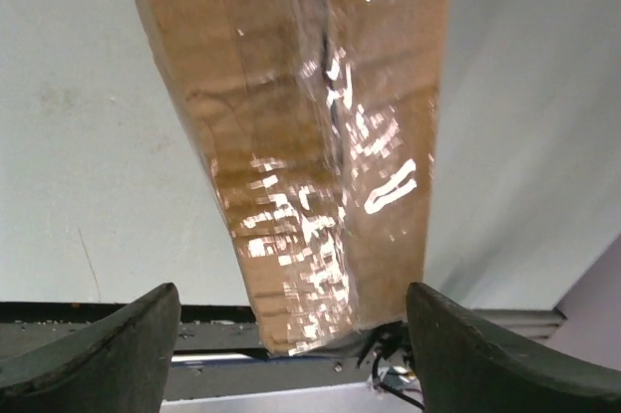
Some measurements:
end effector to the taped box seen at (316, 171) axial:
0.8 inches
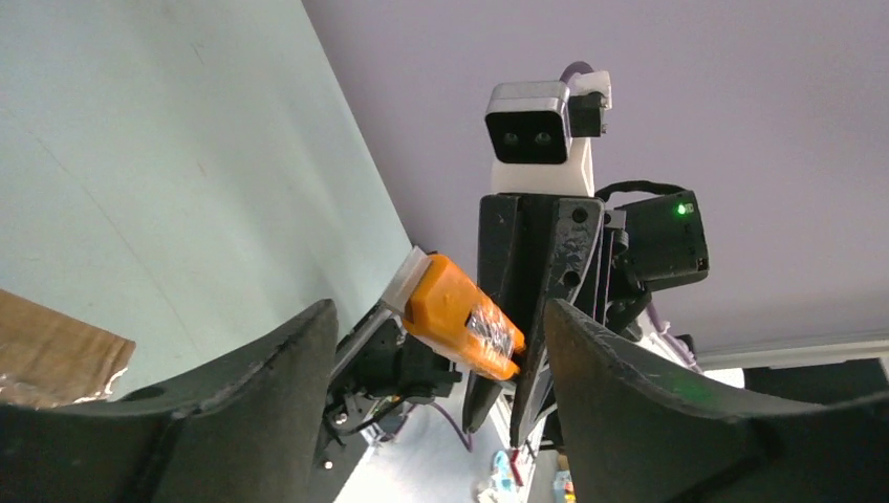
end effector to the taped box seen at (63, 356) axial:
0.5 inches
